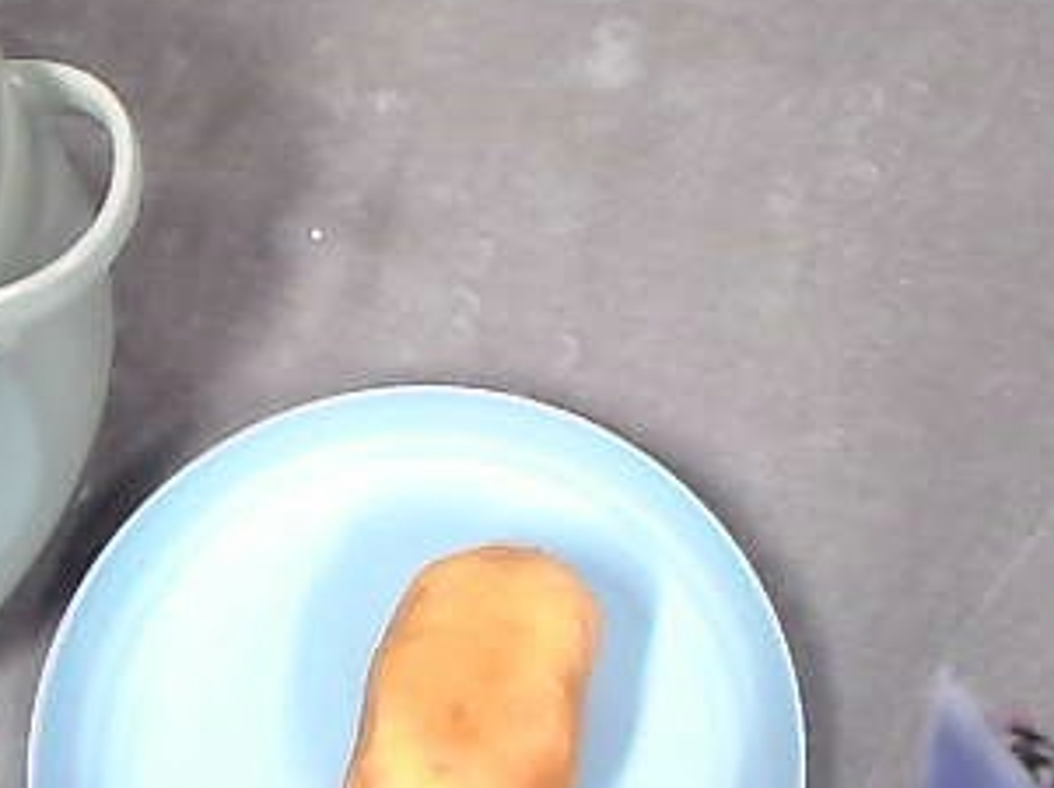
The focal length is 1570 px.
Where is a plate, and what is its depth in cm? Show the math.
Position in the image: (197, 772)
Edge pixels: (29, 770), (807, 770)
Span in the image = 807 − 29 = 778 px
Actual span ≈ 19.9 cm
Depth = focal length × actual span / span in the image = 1570 × 19.9 / 778 = 40.2 cm
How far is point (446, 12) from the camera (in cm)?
53.8
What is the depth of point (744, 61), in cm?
51.5
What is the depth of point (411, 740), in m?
0.371
